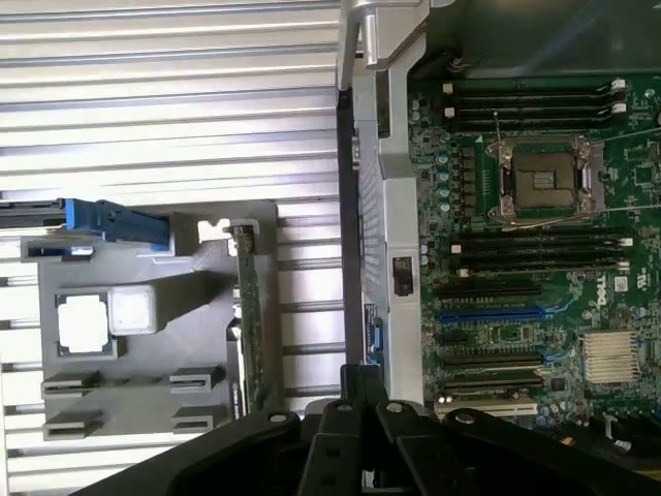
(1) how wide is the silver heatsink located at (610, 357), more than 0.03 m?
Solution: yes
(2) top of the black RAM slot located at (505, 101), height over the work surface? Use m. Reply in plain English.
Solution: Measured up from the work surface, the highest point of the black RAM slot located at (505, 101) is at 0.030 m.
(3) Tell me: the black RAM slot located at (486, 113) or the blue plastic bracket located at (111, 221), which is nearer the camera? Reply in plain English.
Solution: Measured from the camera, the closer of the black RAM slot located at (486, 113) and the blue plastic bracket located at (111, 221) is the blue plastic bracket.
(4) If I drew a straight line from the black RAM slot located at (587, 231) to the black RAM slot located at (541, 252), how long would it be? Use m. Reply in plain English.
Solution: distance from the black RAM slot located at (587, 231) to the black RAM slot located at (541, 252) is roughly 0.044 m
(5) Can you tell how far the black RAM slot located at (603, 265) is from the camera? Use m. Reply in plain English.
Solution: The depth of the black RAM slot located at (603, 265) is 0.349 m.
